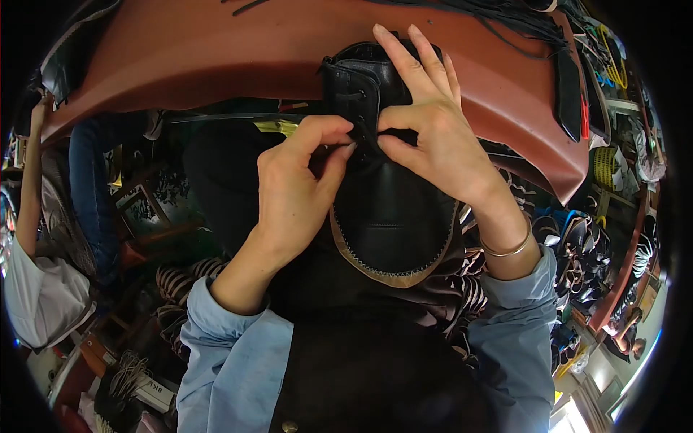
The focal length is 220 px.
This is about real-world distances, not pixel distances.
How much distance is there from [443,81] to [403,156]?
0.075m

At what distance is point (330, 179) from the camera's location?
0.548 ft

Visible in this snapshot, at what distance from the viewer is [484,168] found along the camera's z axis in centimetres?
13.3

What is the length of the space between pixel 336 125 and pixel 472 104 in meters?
0.179

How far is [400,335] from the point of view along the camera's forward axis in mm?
271

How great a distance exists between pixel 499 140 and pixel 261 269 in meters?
0.407

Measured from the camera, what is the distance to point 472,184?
0.451ft

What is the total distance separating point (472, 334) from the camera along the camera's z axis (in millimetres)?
218

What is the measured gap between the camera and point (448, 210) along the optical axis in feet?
0.769

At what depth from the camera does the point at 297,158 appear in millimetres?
135

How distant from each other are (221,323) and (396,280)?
7.84 inches

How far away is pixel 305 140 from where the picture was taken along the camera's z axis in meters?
0.135

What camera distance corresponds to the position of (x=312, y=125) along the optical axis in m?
0.135

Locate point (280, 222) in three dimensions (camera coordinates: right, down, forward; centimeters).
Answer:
(-3.9, -0.4, 15.7)

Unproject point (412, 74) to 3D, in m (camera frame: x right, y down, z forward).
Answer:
(0.056, -0.113, 0.127)

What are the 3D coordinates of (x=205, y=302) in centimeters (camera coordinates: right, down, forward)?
(-14.2, 8.1, 20.4)

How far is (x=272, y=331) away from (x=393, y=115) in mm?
214

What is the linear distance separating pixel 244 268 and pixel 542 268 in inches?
11.69
